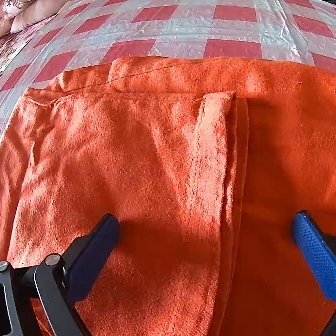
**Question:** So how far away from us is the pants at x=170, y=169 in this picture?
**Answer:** The depth is 4.9 inches.

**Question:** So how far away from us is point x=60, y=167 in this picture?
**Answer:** The depth is 5.5 inches.

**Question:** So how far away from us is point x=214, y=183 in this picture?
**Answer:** The depth is 4.3 inches.

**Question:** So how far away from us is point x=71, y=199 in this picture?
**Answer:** The depth is 5.0 inches.

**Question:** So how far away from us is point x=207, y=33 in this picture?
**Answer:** The depth is 7.9 inches.

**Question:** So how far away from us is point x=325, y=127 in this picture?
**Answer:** The depth is 4.1 inches.

